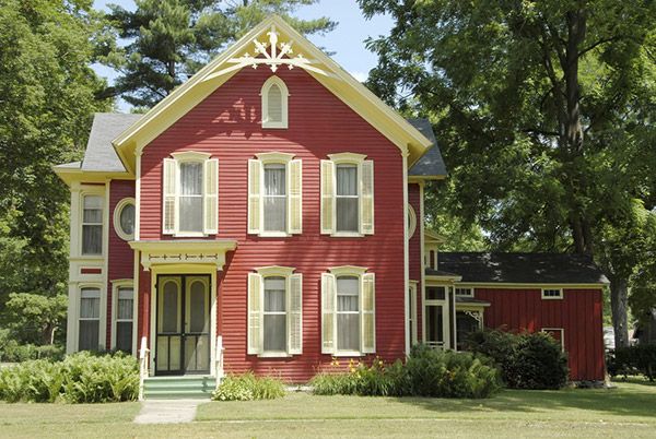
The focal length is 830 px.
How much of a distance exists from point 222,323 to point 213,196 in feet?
10.9

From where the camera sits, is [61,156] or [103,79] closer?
[61,156]

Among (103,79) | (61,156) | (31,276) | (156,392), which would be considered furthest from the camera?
(31,276)

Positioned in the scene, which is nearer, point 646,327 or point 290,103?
point 290,103

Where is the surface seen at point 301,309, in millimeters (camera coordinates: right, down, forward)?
(-696, 2343, 21656)

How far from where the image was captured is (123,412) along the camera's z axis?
1691 centimetres

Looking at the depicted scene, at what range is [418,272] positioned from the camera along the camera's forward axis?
2431cm

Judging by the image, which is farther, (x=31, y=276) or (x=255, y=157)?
(x=31, y=276)

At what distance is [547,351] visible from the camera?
24.4 meters

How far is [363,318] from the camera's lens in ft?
71.4

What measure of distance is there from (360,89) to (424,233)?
5824 mm

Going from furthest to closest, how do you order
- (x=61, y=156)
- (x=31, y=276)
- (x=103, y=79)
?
(x=31, y=276)
(x=103, y=79)
(x=61, y=156)

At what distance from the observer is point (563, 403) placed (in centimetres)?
1938

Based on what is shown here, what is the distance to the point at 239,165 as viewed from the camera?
72.2 feet

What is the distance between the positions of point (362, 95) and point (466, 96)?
994 centimetres

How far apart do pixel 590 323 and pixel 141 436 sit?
18.4 m

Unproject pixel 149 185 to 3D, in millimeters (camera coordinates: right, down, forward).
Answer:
(-4674, -901, 21797)

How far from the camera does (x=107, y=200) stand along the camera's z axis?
24.2 metres

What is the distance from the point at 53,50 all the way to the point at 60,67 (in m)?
2.45

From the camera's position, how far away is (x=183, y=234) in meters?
21.6

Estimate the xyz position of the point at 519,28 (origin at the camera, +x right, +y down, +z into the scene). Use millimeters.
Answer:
(6762, -6723, 29375)

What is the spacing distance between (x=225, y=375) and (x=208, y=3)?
29.7 m

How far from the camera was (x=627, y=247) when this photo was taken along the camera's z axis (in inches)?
1335
